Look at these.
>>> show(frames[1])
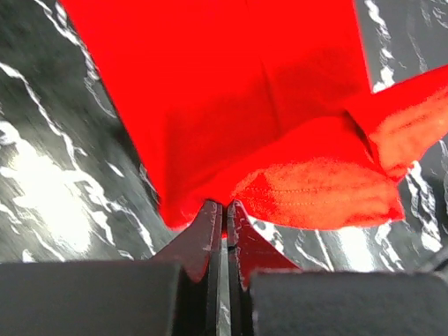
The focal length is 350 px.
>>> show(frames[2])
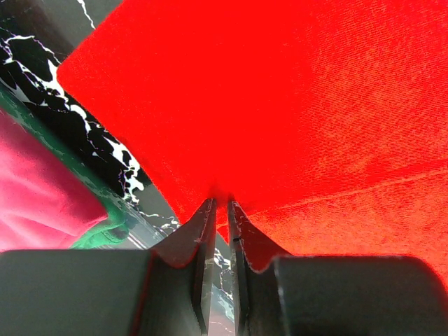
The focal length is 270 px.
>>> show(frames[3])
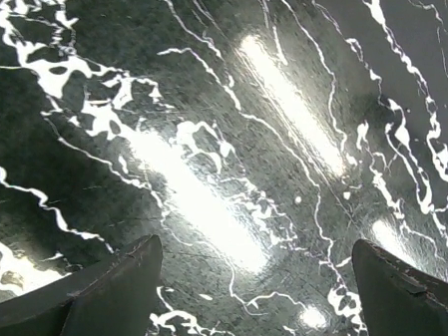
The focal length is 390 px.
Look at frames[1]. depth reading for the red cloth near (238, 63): 26.8cm
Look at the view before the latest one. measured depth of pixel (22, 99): 15.7cm
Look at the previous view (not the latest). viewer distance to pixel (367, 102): 11.1cm
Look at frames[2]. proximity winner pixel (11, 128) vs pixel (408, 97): Pixel (408, 97)
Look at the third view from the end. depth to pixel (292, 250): 34.0cm
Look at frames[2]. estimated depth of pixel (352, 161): 12.6cm
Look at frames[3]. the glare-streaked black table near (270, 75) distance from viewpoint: 28.6cm
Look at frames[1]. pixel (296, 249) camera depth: 34.2cm
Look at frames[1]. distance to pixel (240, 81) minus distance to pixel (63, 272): 23.7cm
